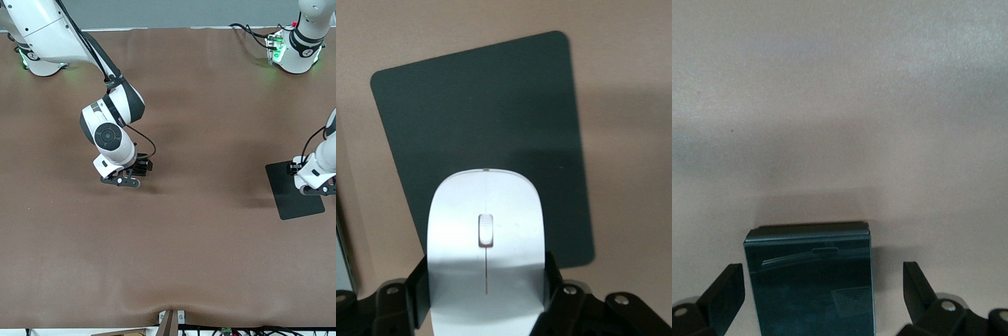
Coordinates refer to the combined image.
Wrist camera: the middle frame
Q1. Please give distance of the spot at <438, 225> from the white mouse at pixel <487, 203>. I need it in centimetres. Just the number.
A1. 2.5

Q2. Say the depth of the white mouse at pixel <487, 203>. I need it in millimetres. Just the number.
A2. 128

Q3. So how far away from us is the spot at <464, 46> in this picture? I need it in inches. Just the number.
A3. 8.4

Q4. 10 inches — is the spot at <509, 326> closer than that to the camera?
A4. yes

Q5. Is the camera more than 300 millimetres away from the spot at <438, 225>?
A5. no

